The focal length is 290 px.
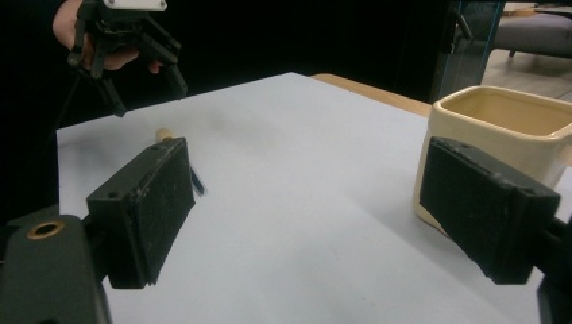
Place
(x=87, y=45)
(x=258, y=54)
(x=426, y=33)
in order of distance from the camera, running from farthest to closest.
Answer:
1. (x=426, y=33)
2. (x=258, y=54)
3. (x=87, y=45)

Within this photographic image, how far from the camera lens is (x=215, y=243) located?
0.268 metres

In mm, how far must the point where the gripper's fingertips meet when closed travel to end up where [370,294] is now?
147

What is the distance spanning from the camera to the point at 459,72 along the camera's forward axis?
1.790m

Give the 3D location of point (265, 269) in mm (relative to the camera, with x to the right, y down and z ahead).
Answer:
(-17, 88, 241)

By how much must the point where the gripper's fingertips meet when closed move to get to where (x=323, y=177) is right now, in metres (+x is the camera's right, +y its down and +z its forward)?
(0.035, 0.012, 0.232)

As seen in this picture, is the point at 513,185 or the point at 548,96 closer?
the point at 513,185

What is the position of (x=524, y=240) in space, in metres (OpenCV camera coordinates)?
(0.056, 0.018, 0.068)

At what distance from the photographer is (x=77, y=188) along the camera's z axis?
35.5cm

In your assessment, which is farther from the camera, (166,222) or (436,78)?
(436,78)

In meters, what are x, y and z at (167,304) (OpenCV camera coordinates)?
(-0.089, 0.107, 0.219)

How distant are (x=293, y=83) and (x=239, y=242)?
46.5cm

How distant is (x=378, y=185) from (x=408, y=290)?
0.427ft

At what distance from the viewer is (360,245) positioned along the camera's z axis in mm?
255

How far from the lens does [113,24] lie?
1.075 feet

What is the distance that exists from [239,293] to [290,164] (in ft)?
0.606

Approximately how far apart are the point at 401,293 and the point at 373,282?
21mm

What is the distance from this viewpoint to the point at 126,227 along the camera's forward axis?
0.066 metres

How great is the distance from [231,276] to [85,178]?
261 mm

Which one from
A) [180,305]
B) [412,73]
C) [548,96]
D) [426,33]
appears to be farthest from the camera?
[548,96]

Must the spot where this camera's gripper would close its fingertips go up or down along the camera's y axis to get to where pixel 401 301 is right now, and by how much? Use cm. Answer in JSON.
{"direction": "down", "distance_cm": 9.3}

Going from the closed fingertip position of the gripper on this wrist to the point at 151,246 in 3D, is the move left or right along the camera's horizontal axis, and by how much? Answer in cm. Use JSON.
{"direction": "left", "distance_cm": 4.3}

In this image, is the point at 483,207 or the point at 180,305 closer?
the point at 483,207

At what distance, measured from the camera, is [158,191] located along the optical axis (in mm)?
79

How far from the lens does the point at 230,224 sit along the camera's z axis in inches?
11.33

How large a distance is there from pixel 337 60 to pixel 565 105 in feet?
3.563

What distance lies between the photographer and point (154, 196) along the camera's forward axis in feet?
0.250
